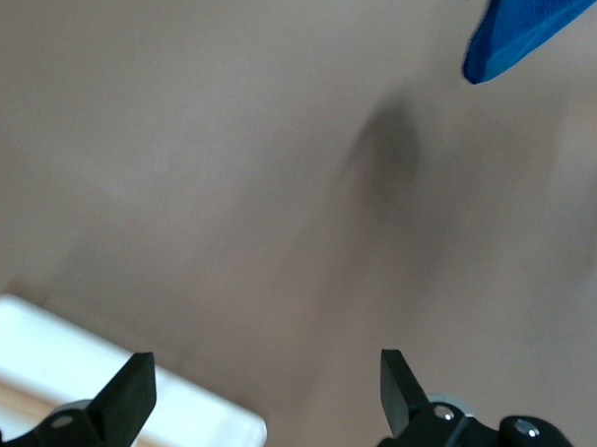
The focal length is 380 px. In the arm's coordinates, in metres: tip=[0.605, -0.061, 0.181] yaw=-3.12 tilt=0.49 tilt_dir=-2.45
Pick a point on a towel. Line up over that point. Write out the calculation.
Towel: pixel (532, 6)
Going straight down, the gripper lands at: (200, 327)
Gap right in the image ~ 0.181 m
Gap up in the image ~ 0.215 m
Image right, in the arm's axes = (cos(yaw), sin(yaw)) = (cos(-3.12), sin(-3.12)) = (-1.000, -0.022)
Image up, in the arm's axes = (-sin(yaw), cos(yaw)) = (0.022, -1.000)
Move = gap right * image right + gap up * image up = 0.181 * (-1.000, -0.022) + 0.215 * (0.022, -1.000) = (-0.176, -0.219) m
Target = tip + move = (0.605, -0.061) + (-0.176, -0.219) = (0.429, -0.280) m
Distance to move = sqrt((-0.176)**2 + (-0.219)**2) = 0.281 m
Lined up to begin with (within 0.02 m)? 0.281 >= 0.02, so no
